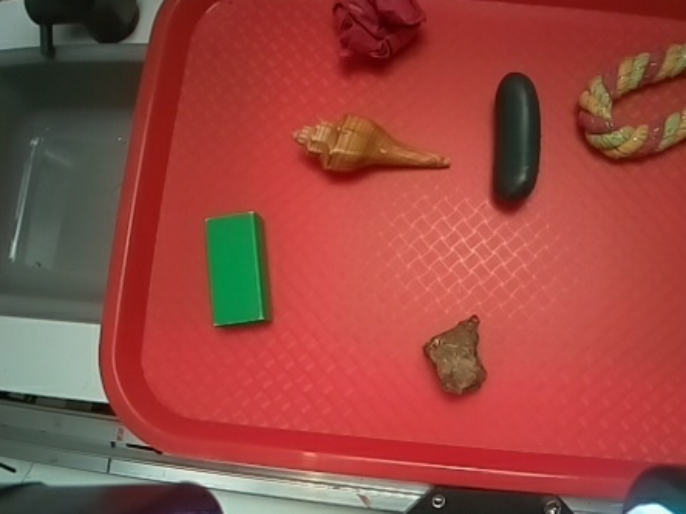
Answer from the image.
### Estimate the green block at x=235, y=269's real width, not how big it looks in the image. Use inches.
1.4

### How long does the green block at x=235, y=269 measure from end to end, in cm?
6.6

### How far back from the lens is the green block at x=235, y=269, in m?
0.300

